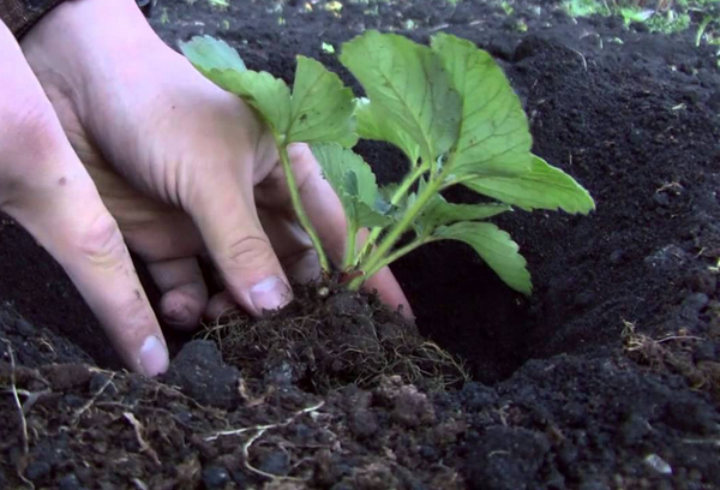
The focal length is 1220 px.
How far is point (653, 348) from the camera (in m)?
0.42
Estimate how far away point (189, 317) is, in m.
0.57
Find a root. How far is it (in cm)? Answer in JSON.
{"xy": [258, 435], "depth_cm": 37.7}
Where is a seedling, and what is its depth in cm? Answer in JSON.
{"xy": [426, 129], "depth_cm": 45.1}
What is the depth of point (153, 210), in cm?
58.2
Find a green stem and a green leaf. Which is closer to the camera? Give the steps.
Green stem: at (301, 208), depth ≈ 51.1 cm
Green leaf: at (484, 112), depth ≈ 43.3 cm
Depths: 43.3 < 51.1
Answer: green leaf
